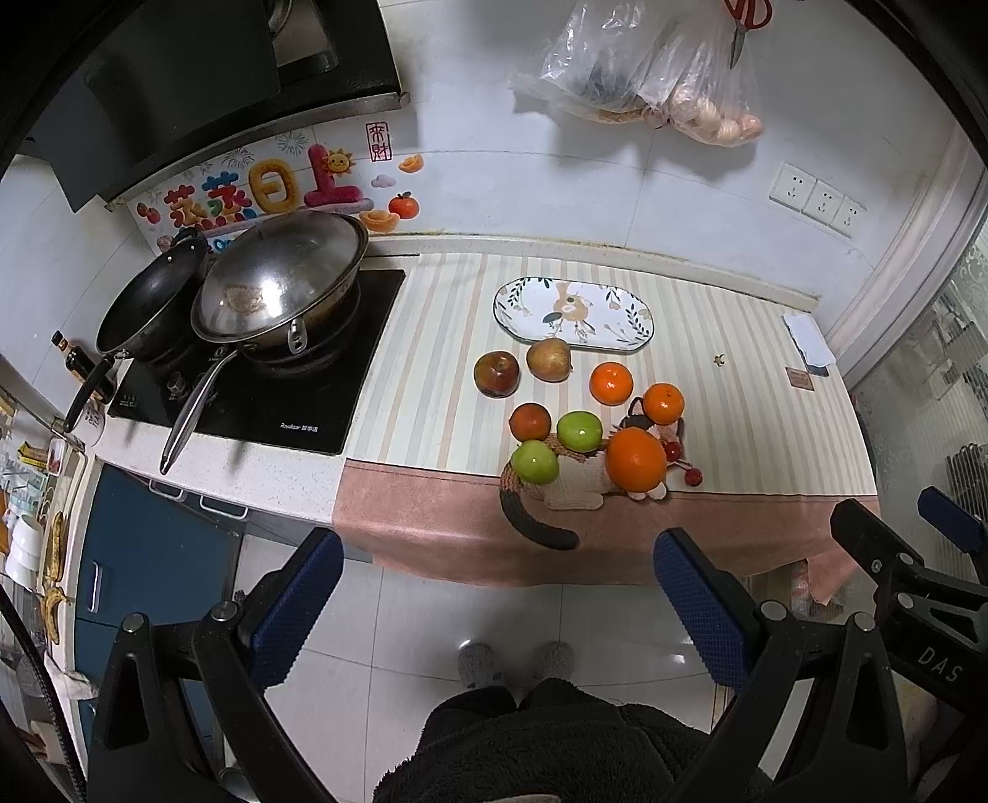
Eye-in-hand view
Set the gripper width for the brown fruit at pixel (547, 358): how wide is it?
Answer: Just about 2.4 inches.
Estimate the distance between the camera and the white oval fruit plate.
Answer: The white oval fruit plate sits about 25.0 inches away.
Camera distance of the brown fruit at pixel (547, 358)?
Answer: Somewhere near 20.6 inches.
